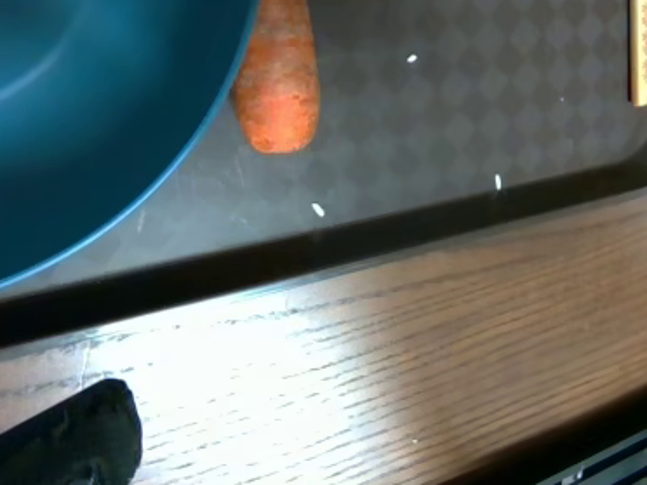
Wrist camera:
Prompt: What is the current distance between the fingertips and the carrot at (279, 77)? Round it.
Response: That's about 12 cm.

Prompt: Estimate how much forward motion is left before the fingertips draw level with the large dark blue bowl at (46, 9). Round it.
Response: 11 cm.

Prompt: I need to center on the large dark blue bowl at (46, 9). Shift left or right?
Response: Pretty sure it's left.

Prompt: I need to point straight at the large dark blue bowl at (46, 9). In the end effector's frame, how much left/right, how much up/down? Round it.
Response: Move the gripper 11 cm left and 5 cm up.

